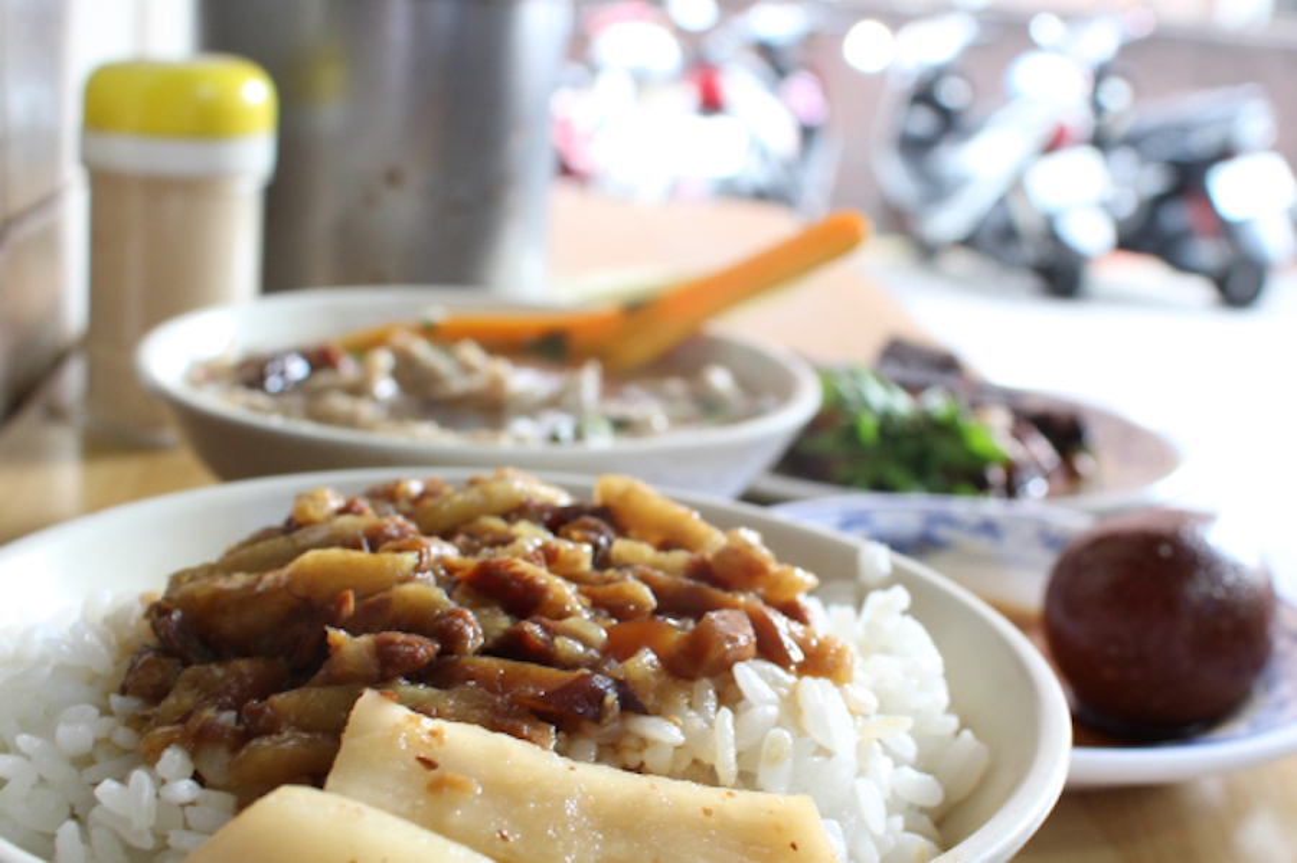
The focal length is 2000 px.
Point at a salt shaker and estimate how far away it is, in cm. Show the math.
Location: (169, 213)
Edges: (117, 438), (203, 55)
Apparent size = sqrt((203 - 117)**2 + (438 - 55)**2) = 393 px
Physical size ~ 9.6 cm
Depth = focal length * physical size / apparent size = 2000 * 9.6 / 393 = 48.9 cm
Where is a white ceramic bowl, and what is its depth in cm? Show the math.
Location: (362, 448)
Edges: (137, 368), (800, 425)
Apparent size = sqrt((800 - 137)**2 + (425 - 368)**2) = 665 px
Physical size ~ 14.2 cm
Depth = focal length * physical size / apparent size = 2000 * 14.2 / 665 = 42.7 cm
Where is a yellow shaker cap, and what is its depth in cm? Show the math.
Location: (182, 98)
Edges: (85, 98), (277, 98)
Apparent size = 277 - 85 = 192 px
Physical size ~ 4.6 cm
Depth = focal length * physical size / apparent size = 2000 * 4.6 / 192 = 47.9 cm
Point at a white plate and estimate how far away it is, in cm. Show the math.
Location: (1114, 477)
Edges: (751, 486), (1183, 455)
Apparent size = sqrt((1183 - 751)**2 + (486 - 455)**2) = 433 px
Physical size ~ 11.5 cm
Depth = focal length * physical size / apparent size = 2000 * 11.5 / 433 = 53.1 cm
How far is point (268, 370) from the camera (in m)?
0.464
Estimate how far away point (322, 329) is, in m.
0.511
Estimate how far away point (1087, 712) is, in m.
0.393
